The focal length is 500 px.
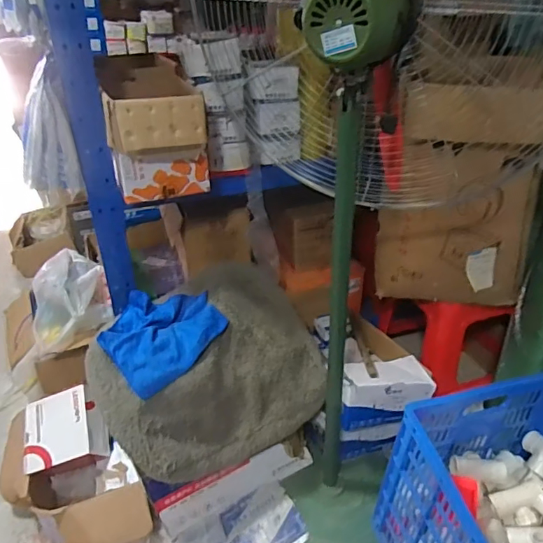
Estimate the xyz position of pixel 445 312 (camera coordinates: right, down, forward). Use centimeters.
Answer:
(48.2, 11.4, 139.1)

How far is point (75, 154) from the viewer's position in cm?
113.0

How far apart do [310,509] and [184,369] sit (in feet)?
1.644

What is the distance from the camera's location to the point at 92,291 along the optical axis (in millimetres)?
1536

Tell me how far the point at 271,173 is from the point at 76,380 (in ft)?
2.743

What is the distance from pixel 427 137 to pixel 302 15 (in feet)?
1.405

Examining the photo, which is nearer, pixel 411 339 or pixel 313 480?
pixel 313 480

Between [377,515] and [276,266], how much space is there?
2.275ft

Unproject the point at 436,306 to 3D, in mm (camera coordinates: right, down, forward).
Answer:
(464, 99, 1410)

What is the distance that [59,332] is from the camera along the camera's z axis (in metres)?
1.400

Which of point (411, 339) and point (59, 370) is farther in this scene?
point (411, 339)

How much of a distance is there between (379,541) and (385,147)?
0.914m

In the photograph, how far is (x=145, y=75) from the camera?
1.292 meters

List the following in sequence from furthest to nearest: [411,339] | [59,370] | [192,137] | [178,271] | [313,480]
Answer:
[411,339] > [178,271] > [59,370] > [313,480] > [192,137]

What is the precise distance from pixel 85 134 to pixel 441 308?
1.016m

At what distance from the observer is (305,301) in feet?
5.257

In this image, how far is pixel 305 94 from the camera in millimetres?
1264

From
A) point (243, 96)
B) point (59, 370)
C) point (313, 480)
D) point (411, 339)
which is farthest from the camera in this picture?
point (411, 339)

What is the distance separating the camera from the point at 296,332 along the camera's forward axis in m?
1.325

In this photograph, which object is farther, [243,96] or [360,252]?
[360,252]

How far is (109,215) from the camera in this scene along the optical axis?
1248 mm

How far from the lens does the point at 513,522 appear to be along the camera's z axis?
1.119m

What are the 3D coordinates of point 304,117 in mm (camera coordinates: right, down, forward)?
(86, -401, 1304)
